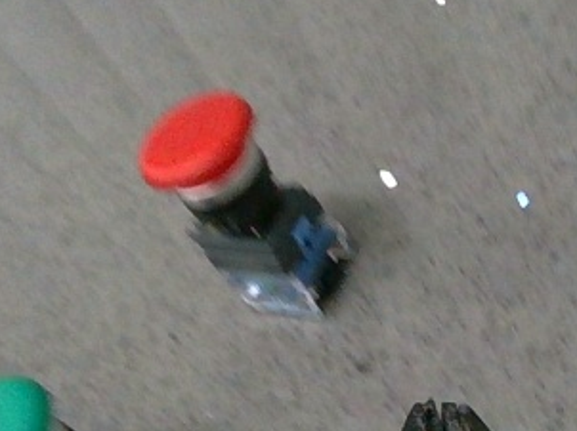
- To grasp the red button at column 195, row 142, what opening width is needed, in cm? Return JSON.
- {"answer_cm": 3.7}
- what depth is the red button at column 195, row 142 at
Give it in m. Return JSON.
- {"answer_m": 0.219}
